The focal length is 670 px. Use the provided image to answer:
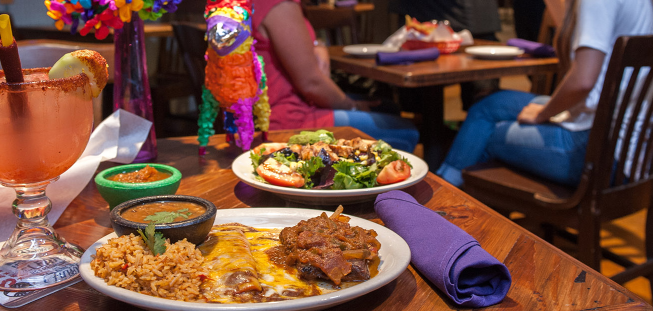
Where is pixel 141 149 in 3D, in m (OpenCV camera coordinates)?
(-0.36, -0.01, 1.28)

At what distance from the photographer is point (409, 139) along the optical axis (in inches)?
103

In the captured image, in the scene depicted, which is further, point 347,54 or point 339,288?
point 347,54

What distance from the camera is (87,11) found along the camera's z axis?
1.16 m

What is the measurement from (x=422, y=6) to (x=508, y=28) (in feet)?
13.9

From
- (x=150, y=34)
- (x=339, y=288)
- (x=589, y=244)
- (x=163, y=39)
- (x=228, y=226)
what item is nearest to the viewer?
(x=339, y=288)

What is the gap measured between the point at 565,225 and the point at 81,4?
151 cm

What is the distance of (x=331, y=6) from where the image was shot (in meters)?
5.13

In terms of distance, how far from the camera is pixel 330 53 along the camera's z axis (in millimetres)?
3053

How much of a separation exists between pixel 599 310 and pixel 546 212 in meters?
1.41

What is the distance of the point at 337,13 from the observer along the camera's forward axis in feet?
12.1

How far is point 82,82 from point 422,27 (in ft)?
7.45

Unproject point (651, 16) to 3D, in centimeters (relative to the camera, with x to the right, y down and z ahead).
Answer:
(109, -47, 227)

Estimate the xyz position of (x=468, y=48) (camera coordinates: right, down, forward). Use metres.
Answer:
(0.60, -0.45, 2.85)

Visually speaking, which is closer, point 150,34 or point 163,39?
point 150,34

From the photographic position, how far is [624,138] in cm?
196

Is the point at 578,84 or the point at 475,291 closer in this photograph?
the point at 475,291

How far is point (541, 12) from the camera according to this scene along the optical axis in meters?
4.50

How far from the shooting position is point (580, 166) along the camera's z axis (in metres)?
2.11

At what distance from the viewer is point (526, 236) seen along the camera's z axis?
92 cm

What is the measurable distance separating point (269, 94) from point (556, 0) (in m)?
1.37

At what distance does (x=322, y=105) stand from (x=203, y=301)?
1.84m

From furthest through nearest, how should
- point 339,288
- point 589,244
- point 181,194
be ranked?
point 589,244, point 181,194, point 339,288
